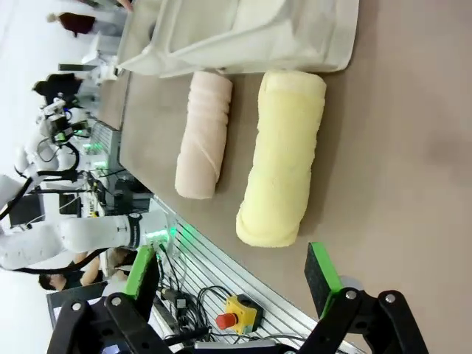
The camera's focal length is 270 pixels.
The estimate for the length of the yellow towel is 0.206 m.
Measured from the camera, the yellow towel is 0.298 m away.
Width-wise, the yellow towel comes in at 0.070 m.
